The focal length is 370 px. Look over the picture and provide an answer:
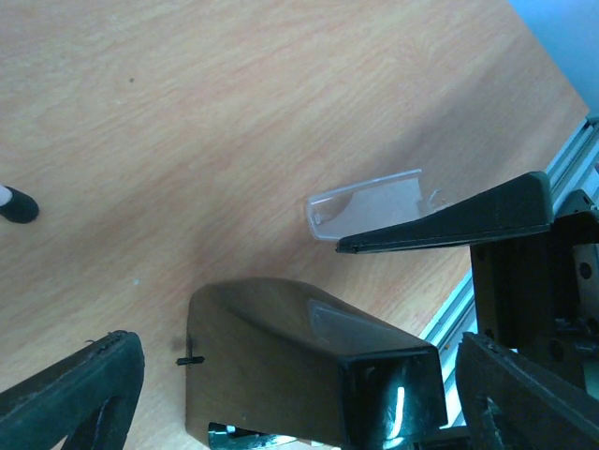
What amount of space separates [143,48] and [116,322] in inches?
9.13

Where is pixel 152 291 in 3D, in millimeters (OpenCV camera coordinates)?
(-108, 51, 274)

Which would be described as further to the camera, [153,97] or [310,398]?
[153,97]

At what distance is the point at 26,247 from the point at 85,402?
23.2 cm

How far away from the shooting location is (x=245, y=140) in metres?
0.333

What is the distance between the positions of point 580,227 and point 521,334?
5.5 centimetres

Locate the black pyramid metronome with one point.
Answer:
(308, 362)

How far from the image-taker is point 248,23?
1.199 feet

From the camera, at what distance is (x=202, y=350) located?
23.3cm

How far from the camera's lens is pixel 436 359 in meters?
0.119

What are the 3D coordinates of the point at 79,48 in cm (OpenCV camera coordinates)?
(-17.9, -14.3, 29.8)

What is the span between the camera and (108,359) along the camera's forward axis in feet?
0.257

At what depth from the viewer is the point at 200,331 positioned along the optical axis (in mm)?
239

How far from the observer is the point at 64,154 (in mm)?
275

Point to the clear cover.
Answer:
[365,199]

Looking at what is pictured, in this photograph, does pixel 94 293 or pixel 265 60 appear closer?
pixel 94 293

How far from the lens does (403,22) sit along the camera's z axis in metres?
0.452

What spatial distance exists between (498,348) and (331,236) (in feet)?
0.855

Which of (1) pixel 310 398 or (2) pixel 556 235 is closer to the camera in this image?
(1) pixel 310 398
